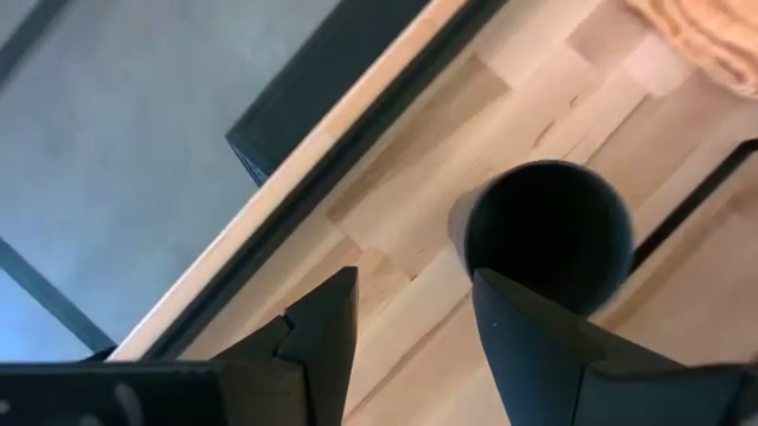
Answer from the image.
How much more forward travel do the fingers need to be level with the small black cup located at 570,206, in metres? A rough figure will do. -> About 0.12 m.
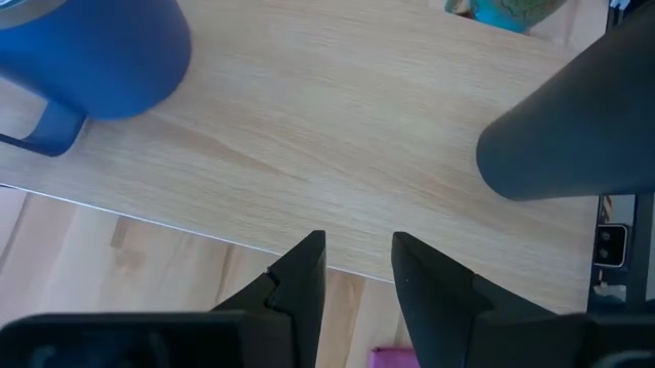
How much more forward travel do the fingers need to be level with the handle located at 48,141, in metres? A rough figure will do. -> About 0.09 m.
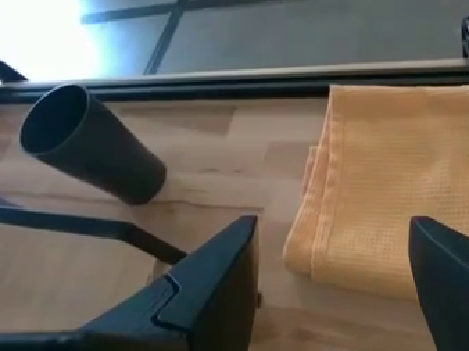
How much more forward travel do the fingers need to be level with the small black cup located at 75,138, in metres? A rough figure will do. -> About 0.28 m.
